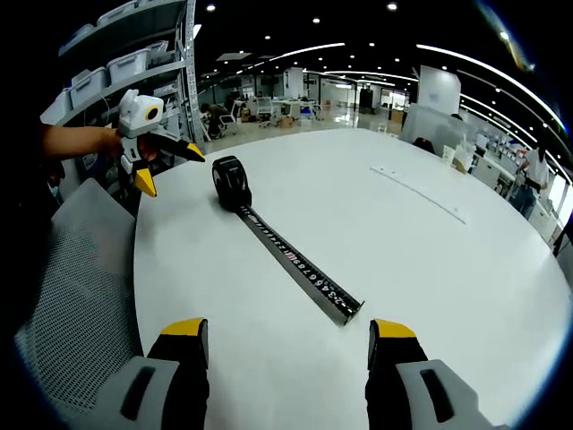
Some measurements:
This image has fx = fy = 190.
Along the camera's viewing axis, point [168, 279] is 20.9 centimetres out.
From where the picture was taken, point [277, 91] is about 462.0 centimetres away.
The depth at point [295, 329] is 16.7 centimetres.
Point [224, 227] lies at roughly 28.7 centimetres from the camera.
The 3D distance between point [277, 91] and point [324, 192] comes to 588.6 centimetres.
Looking through the camera, point [321, 386] is about 12.2 centimetres away.
As for point [324, 192] and point [391, 140], the farther away is point [391, 140].
